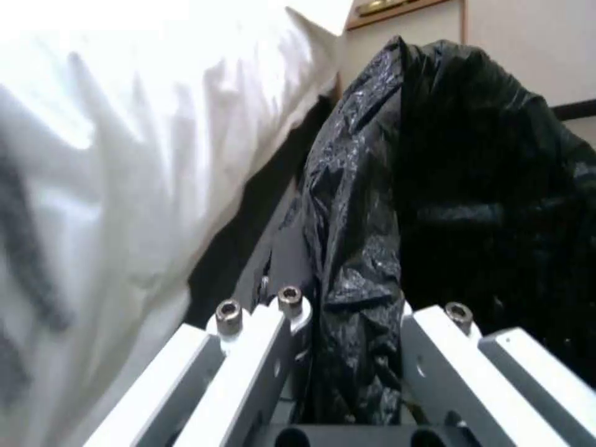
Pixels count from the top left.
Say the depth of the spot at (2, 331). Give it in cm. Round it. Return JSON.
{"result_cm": 15}
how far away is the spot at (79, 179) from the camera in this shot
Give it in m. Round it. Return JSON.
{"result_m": 0.19}
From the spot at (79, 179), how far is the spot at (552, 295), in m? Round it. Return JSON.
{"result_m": 0.32}
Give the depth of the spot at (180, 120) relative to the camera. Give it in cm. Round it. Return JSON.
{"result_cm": 28}
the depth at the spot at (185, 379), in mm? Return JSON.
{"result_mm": 74}
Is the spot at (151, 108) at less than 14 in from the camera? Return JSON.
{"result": true}
